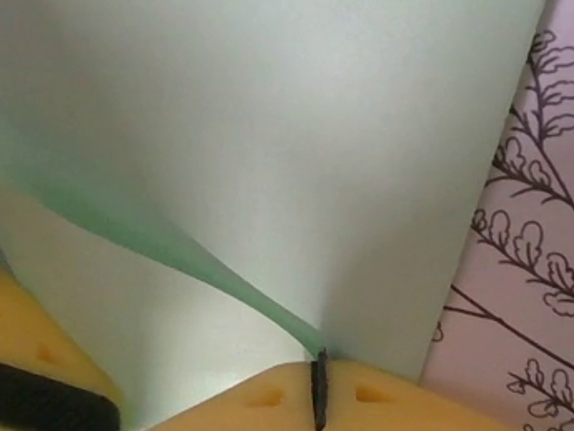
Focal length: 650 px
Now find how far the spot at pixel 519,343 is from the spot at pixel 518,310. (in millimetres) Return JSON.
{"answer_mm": 4}

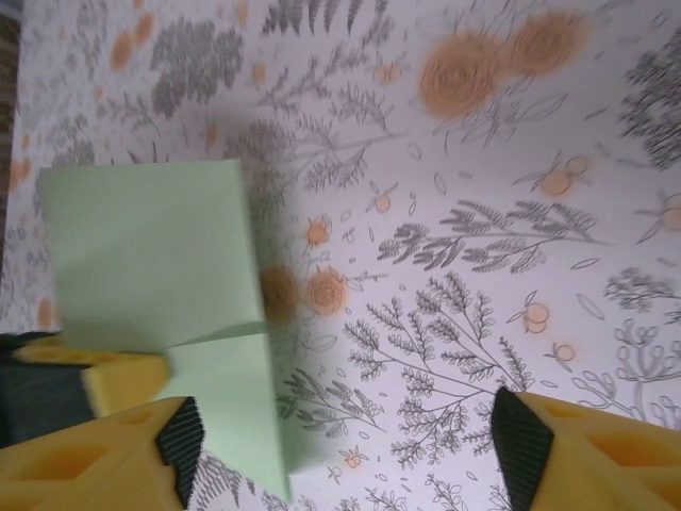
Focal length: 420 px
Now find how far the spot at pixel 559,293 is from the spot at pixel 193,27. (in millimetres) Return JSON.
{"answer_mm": 353}

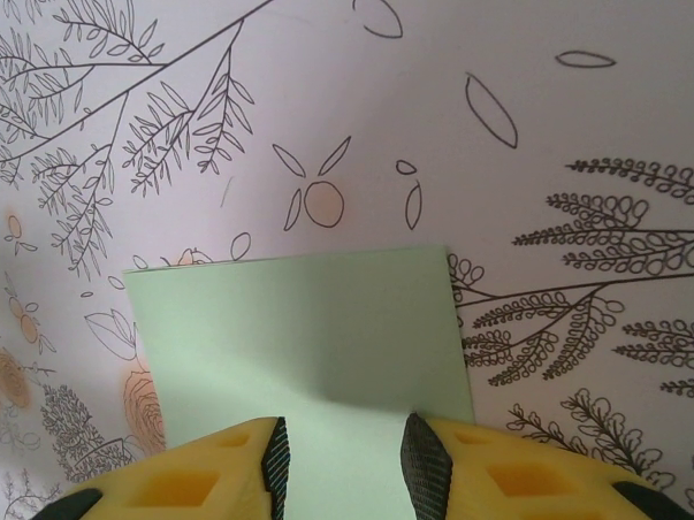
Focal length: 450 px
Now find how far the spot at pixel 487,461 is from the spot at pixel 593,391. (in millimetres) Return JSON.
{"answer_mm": 20}

